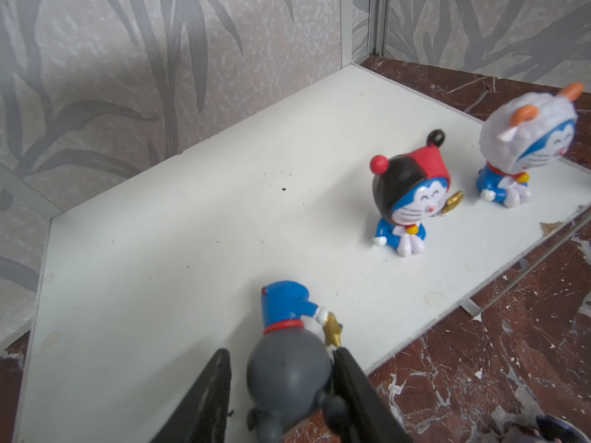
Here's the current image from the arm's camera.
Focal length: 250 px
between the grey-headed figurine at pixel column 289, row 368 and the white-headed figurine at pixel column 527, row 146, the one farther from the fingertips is the white-headed figurine.
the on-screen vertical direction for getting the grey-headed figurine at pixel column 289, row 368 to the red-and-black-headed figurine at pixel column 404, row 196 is up
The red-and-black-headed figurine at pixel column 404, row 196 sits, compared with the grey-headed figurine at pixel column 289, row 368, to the right in the photo.
